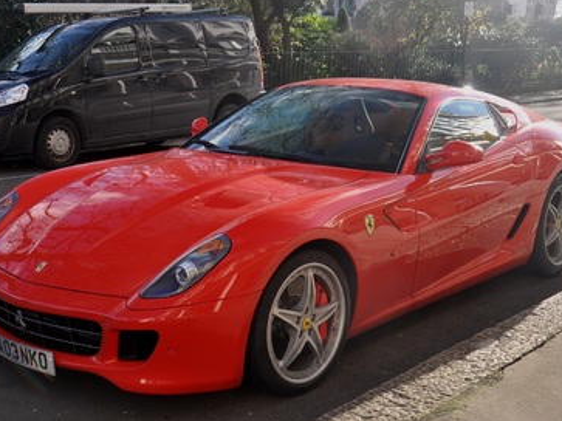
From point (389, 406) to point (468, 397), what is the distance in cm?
37

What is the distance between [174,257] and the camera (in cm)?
383

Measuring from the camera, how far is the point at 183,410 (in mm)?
3996

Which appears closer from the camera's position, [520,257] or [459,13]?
[520,257]

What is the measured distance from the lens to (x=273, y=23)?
24.6 metres

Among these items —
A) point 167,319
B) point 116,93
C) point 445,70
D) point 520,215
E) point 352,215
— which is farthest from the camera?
point 445,70

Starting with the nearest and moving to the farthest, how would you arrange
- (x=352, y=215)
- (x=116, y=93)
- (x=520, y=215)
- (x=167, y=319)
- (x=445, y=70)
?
1. (x=167, y=319)
2. (x=352, y=215)
3. (x=520, y=215)
4. (x=116, y=93)
5. (x=445, y=70)

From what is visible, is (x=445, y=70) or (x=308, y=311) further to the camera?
(x=445, y=70)

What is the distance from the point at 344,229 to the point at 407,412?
0.88 metres

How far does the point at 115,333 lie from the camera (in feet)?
12.0

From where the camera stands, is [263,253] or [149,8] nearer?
[263,253]

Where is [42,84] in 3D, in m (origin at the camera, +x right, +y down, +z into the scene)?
(-3.08, -1.63, 11.22)

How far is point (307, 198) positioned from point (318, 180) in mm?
353

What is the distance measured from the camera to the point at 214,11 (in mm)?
13542

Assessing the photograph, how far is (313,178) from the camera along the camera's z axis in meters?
4.65

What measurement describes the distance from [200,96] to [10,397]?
9203 mm

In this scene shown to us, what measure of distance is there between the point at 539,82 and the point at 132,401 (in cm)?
2654

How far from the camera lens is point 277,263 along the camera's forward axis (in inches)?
154

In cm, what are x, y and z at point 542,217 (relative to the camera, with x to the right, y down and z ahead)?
(175, 4, 605)

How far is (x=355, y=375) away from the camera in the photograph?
453cm

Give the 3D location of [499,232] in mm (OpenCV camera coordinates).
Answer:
(1337, 135, 5545)

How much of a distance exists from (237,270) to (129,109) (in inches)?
341

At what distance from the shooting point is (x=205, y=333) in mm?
3729
